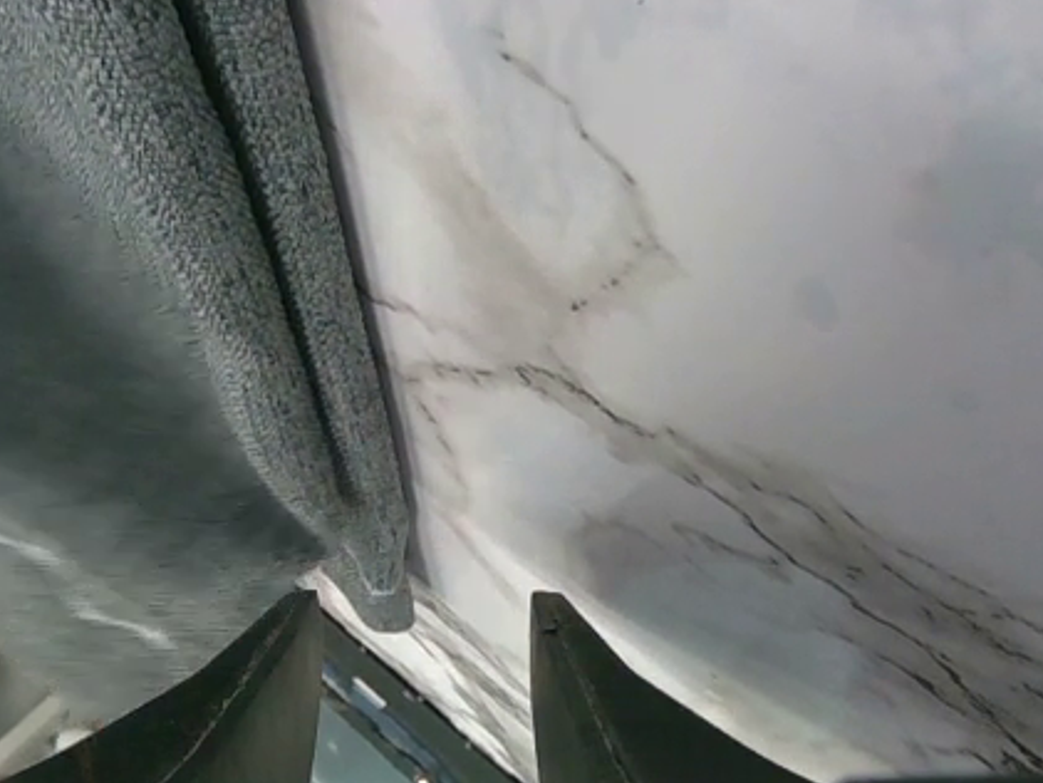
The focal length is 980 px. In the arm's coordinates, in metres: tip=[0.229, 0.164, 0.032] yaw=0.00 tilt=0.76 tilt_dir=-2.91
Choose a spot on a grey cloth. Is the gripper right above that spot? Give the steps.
Grey cloth: pixel (95, 120)
Spot straight below the gripper: (511, 525)
Error right in the image: about -0.042 m
Error up in the image: about 0.070 m
Image right, in the arm's axes = (cos(yaw), sin(yaw)) = (cos(0.00), sin(0.00)) = (1.000, 0.000)
Image up, in the arm's axes = (-sin(yaw), cos(yaw)) = (0.000, 1.000)
Move = error right * image right + error up * image up = -0.042 * (1.000, 0.000) + 0.070 * (0.000, 1.000) = (-0.042, 0.070) m
Target = tip + move = (0.229, 0.164) + (-0.042, 0.070) = (0.187, 0.234) m
Distance to move = sqrt((-0.042)^2 + 0.070^2) = 0.082 m
Lined up (within 0.02 m)? 0.082 >= 0.02, so no
